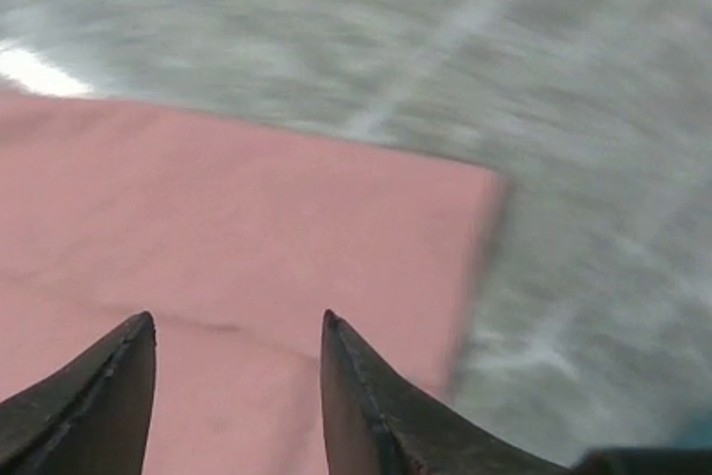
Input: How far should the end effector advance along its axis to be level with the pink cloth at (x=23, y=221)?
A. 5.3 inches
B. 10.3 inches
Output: A. 5.3 inches
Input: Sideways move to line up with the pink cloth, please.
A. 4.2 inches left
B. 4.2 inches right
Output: A. 4.2 inches left
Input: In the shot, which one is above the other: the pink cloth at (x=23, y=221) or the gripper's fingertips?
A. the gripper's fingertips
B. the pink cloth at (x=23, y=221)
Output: B. the pink cloth at (x=23, y=221)
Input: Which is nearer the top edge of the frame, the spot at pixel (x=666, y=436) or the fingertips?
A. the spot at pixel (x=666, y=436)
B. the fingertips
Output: B. the fingertips
